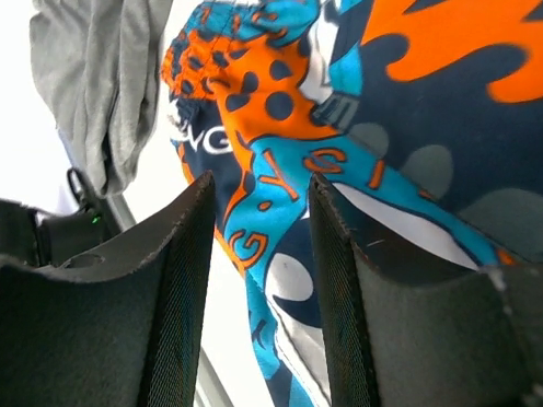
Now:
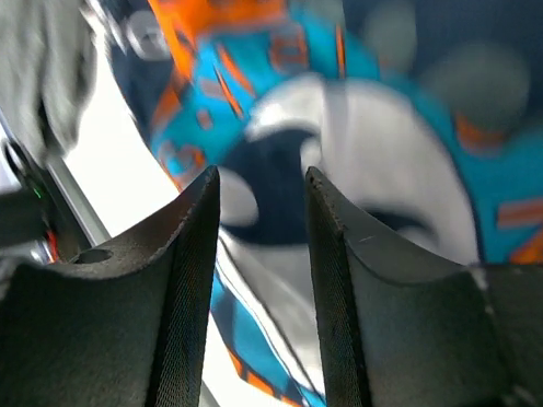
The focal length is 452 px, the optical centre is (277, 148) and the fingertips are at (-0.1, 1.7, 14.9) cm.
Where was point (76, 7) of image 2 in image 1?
[144, 56]
